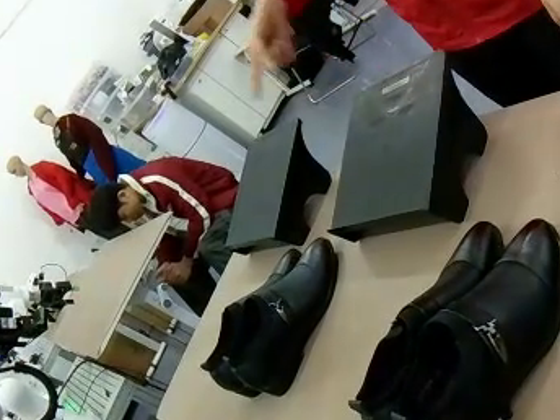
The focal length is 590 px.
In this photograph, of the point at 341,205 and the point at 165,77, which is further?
the point at 165,77

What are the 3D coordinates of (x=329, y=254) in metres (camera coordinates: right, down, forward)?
(0.079, 0.070, 0.933)

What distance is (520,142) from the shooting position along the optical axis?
28.80 inches

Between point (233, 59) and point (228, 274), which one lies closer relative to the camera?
point (228, 274)

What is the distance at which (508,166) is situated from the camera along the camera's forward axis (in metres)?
0.72

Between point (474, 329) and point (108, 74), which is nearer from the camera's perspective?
point (474, 329)

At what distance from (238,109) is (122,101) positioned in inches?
47.91

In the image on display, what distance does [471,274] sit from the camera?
59.3 centimetres

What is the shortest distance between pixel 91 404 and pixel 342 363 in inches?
67.44

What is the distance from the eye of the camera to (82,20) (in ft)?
17.42

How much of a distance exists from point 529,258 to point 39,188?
491.9 centimetres

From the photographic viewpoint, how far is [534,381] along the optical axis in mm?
504

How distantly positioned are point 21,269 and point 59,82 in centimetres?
173.7

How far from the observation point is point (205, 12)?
4662 millimetres

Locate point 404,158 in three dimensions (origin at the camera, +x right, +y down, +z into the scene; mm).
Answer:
(167, -71, 783)

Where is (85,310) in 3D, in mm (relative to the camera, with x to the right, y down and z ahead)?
(-842, 415, 2428)

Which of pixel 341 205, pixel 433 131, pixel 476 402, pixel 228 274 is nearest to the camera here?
pixel 476 402

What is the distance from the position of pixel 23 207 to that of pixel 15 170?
0.34m

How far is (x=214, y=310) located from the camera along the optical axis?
1265 mm

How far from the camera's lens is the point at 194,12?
4.68 m

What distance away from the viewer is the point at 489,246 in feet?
2.02

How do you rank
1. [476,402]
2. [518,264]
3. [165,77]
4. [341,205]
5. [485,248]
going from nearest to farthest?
[476,402], [518,264], [485,248], [341,205], [165,77]

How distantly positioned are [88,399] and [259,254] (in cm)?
141.7
